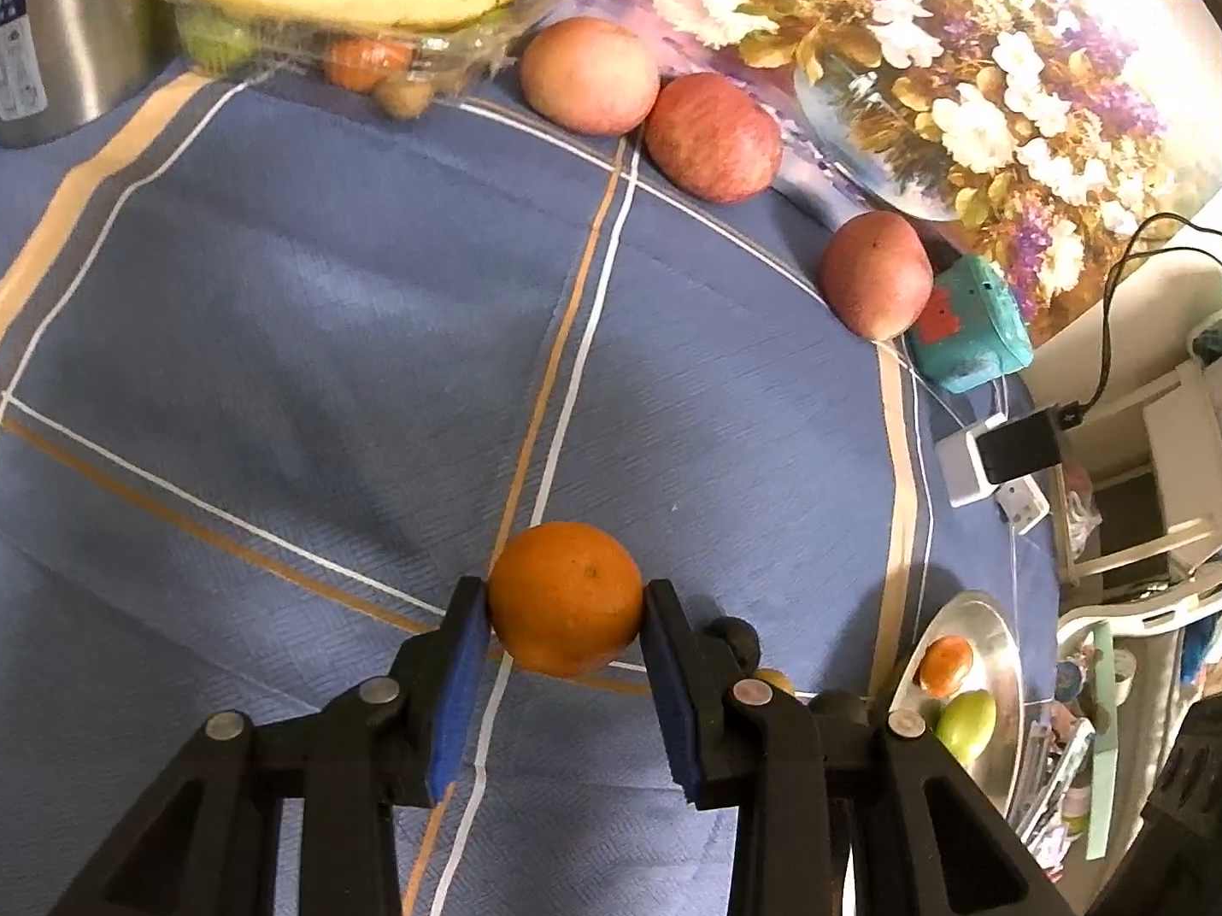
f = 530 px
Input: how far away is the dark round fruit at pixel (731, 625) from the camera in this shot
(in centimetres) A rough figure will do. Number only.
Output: 18
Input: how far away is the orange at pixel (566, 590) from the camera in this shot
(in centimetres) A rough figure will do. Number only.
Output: 11
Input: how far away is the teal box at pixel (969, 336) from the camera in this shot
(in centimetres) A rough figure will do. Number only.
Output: 28
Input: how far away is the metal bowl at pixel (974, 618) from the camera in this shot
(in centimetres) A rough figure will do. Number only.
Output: 24
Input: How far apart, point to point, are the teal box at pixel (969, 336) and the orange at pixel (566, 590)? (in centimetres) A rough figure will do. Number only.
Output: 35
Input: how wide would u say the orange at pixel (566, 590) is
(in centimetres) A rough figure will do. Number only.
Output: 3
